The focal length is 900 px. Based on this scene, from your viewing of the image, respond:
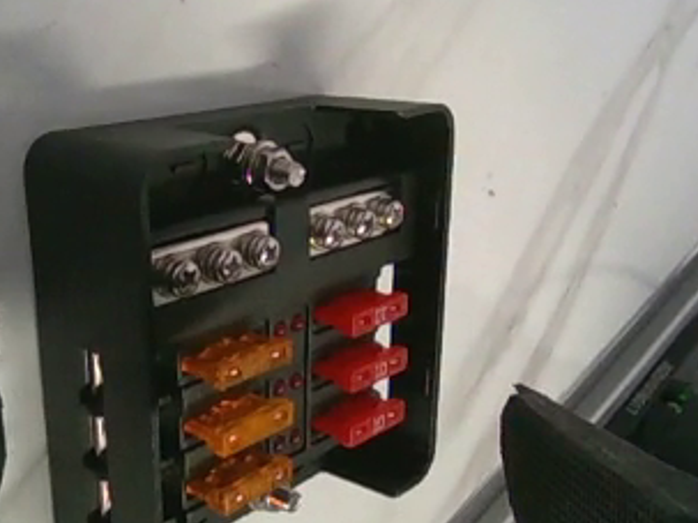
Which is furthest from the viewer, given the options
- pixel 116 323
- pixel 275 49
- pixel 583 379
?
pixel 583 379

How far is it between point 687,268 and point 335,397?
12.69 inches

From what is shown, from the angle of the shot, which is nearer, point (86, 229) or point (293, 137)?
point (86, 229)

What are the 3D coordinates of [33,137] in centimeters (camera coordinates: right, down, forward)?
(-5.4, -2.1, 14.9)

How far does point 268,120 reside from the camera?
0.169m

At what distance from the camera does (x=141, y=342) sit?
136 millimetres

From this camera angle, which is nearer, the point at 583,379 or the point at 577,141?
the point at 577,141

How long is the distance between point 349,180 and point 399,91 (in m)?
0.060

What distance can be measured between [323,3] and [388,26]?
0.99 inches

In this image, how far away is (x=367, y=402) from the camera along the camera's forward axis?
0.617 ft

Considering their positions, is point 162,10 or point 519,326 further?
point 519,326

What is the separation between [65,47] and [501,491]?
0.245 m

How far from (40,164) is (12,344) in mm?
33

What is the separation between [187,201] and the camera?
0.147 meters

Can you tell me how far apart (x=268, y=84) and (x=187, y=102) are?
23mm

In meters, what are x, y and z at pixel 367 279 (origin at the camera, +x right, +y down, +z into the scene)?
(0.003, 0.004, 0.187)

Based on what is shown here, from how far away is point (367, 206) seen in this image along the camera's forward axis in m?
0.183

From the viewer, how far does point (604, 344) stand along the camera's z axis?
383 mm

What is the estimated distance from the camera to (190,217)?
0.145 m

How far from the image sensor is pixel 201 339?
15.1cm

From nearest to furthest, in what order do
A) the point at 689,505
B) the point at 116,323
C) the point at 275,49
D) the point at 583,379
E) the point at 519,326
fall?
the point at 689,505, the point at 116,323, the point at 275,49, the point at 519,326, the point at 583,379

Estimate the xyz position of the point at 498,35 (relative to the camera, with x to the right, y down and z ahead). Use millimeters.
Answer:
(42, -64, 264)

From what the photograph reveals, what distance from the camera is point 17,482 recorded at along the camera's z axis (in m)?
0.160
